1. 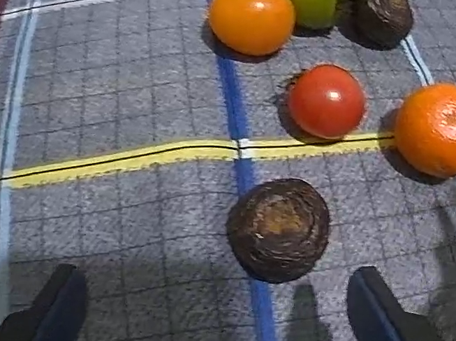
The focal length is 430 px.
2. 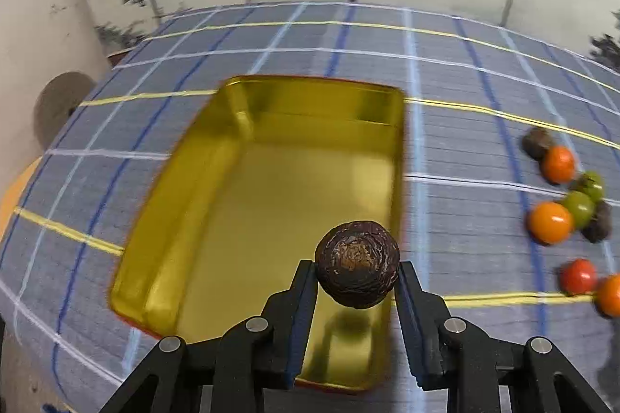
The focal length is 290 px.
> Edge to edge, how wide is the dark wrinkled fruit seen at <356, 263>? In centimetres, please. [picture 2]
3.4
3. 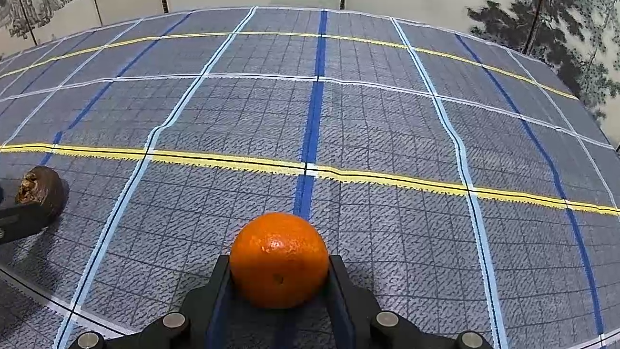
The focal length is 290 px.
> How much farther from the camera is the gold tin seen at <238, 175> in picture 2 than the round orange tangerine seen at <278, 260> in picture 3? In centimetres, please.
14.5
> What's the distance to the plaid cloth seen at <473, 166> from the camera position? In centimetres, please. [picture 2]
26.1
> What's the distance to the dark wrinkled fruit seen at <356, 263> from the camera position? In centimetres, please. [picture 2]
10.7
